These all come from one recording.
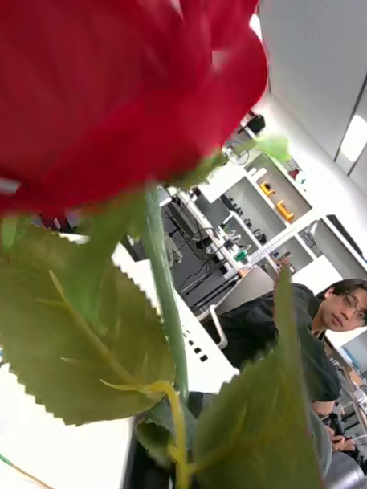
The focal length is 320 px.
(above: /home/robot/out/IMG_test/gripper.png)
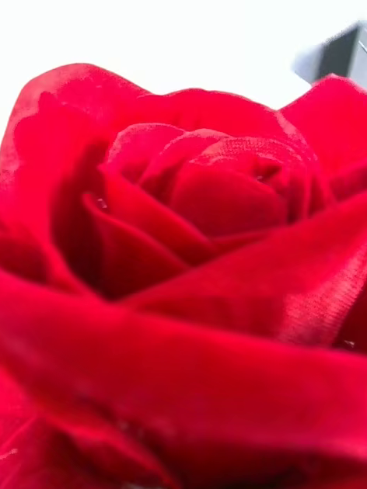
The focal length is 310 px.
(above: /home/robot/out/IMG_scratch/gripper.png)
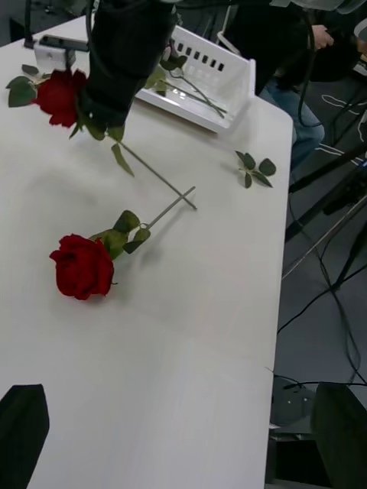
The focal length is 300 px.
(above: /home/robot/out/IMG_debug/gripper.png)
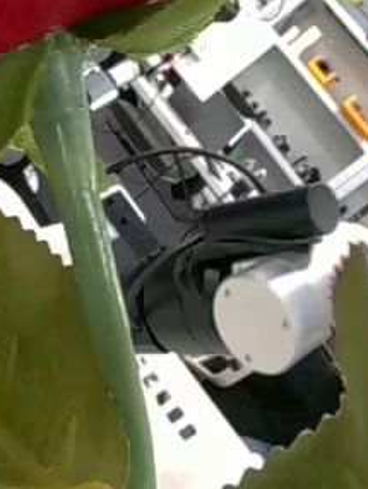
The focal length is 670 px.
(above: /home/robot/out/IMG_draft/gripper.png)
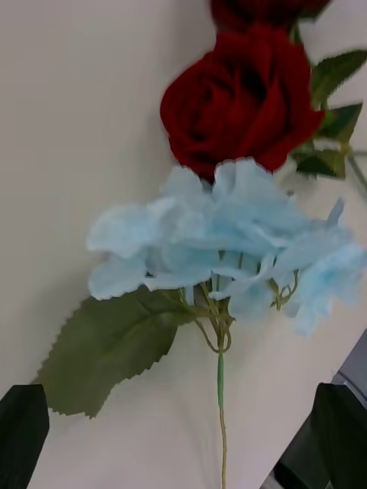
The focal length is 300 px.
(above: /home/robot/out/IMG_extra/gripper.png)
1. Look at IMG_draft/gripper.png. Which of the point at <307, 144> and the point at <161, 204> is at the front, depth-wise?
The point at <161, 204> is nearer the lens.
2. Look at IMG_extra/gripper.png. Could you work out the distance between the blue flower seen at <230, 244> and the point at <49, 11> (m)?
My estimate is 0.16 m.
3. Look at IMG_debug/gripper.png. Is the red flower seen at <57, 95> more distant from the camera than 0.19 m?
yes
